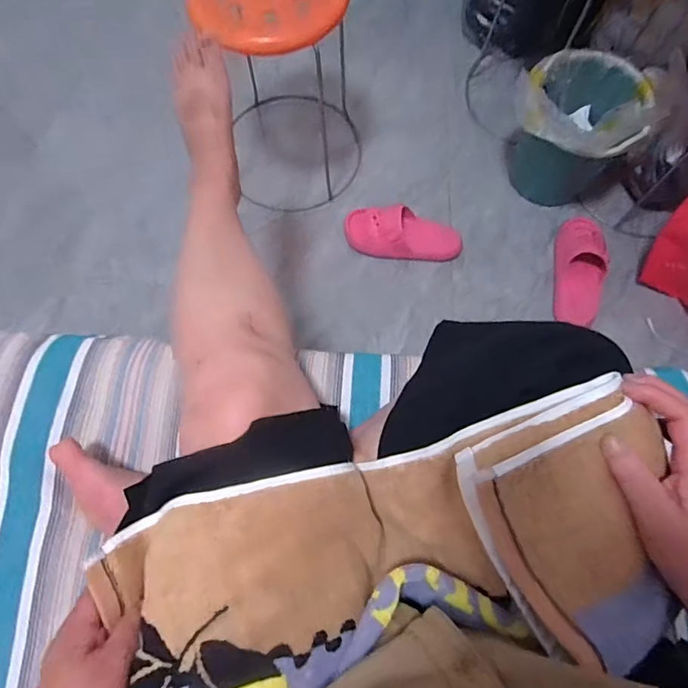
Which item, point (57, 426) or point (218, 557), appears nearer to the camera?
point (218, 557)

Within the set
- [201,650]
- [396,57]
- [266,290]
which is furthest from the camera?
[396,57]

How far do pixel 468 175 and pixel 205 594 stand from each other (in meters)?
1.177

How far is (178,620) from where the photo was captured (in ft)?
1.017

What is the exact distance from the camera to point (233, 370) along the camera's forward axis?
38.0cm

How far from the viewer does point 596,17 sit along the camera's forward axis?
1.421 metres

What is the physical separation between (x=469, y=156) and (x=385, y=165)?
230mm

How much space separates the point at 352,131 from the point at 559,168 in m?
0.522

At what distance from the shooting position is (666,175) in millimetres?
1110

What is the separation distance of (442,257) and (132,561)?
93.7cm

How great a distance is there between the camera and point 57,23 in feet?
5.115

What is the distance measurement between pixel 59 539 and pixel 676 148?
1.368m

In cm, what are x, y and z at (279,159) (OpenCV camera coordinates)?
(-17.3, -49.1, 128.2)

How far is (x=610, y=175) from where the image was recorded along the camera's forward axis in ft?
3.939

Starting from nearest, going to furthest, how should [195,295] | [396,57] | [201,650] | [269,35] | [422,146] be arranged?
[201,650] → [195,295] → [269,35] → [422,146] → [396,57]

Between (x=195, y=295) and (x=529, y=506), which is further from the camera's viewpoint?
(x=195, y=295)

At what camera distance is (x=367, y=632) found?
0.330 meters

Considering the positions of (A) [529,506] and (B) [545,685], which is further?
(A) [529,506]

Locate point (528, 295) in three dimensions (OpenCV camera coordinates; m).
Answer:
(0.437, -0.114, 1.140)

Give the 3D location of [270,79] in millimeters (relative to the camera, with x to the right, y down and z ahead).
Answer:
(-209, -748, 1361)

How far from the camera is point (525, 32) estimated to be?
135.9 cm

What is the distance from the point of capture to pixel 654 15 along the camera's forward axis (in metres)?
1.138

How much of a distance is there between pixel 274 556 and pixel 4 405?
0.346 meters
